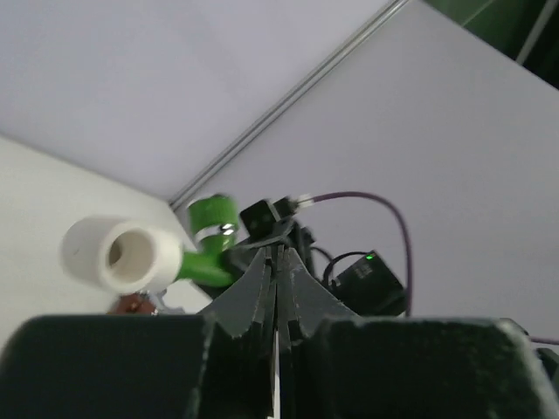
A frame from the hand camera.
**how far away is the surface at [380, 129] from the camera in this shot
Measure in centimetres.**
around 87.4 centimetres

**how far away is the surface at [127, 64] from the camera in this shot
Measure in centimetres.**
around 61.3 centimetres

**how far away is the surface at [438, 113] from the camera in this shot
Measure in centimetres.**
around 83.4 centimetres

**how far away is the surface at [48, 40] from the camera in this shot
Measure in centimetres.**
around 51.2 centimetres

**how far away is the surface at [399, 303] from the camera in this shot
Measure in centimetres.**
around 35.4 centimetres

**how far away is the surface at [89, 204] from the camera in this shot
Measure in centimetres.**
around 64.8 centimetres

